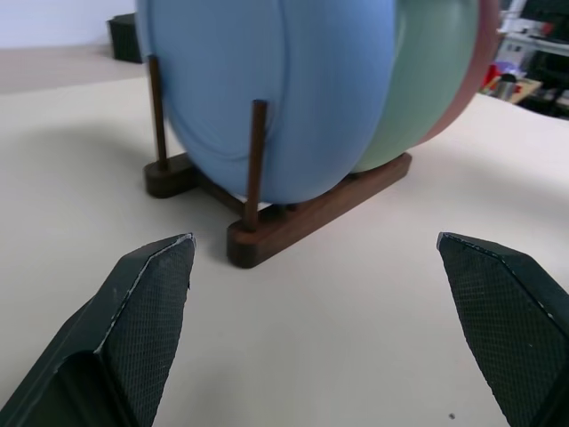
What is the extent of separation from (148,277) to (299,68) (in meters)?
0.11

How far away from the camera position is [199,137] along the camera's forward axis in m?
0.22

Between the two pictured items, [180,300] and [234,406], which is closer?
[180,300]

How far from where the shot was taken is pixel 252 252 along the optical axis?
0.663 ft

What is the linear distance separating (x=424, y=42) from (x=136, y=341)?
19.6cm

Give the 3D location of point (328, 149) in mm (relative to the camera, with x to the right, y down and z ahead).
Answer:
(21, -31, 168)

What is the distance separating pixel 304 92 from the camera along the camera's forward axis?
154mm

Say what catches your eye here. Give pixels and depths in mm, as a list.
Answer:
- blue plate (284, 89): 158 mm

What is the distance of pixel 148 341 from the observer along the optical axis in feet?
0.23

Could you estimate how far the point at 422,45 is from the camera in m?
0.19

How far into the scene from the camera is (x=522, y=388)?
0.220ft

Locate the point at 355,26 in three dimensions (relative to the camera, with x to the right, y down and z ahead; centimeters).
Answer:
(2.8, -7.4, 13.7)

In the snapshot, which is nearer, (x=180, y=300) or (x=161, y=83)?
(x=180, y=300)

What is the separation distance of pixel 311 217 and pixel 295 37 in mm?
118

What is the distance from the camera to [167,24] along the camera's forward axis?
202 mm

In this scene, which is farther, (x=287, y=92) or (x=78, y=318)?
(x=287, y=92)

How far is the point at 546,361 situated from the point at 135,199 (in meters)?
0.24

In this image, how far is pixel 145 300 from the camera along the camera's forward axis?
0.07 metres
